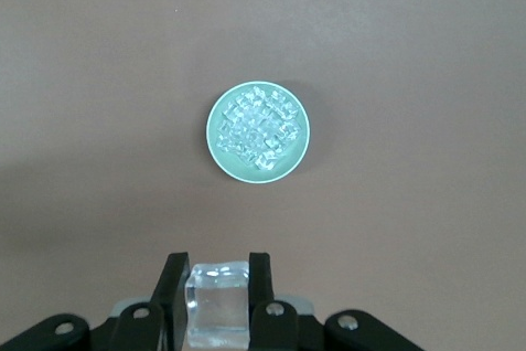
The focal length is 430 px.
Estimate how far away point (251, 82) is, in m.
0.60
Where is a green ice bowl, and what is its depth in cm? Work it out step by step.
Location: (259, 130)
Edges: (206, 133), (309, 133)
Size in the image = 309 - 206 = 103 px
Real size ≈ 13.5 cm
Depth = focal length * real size / size in the image = 430 * 13.5 / 103 = 56.4 cm
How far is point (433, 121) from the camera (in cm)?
60.1
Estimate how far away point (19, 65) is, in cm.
60.5
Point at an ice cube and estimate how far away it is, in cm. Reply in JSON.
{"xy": [221, 304], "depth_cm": 14.0}
